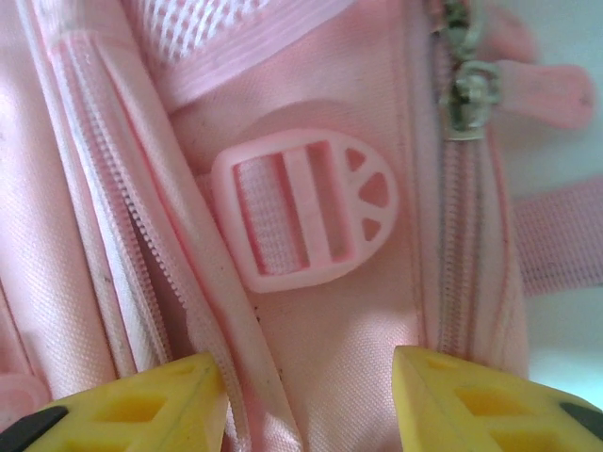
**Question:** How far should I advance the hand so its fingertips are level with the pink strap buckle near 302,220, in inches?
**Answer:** around 0.6 in

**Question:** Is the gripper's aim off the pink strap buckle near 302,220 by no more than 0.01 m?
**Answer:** nope

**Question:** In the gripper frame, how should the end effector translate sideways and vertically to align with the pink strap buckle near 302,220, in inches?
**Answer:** left by 0.1 in and up by 1.3 in

